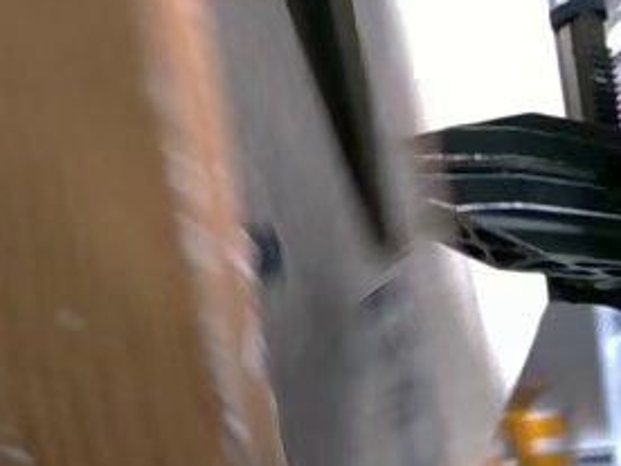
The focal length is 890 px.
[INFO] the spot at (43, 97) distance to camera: 0.058 meters
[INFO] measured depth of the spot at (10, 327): 0.058 meters
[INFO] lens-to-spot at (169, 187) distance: 0.058 meters
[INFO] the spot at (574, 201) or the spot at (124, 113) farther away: The spot at (574, 201)
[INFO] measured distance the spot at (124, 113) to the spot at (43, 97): 0.006 meters
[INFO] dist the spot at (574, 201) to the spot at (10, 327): 0.152 meters
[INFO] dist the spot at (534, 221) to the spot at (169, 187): 0.135 meters
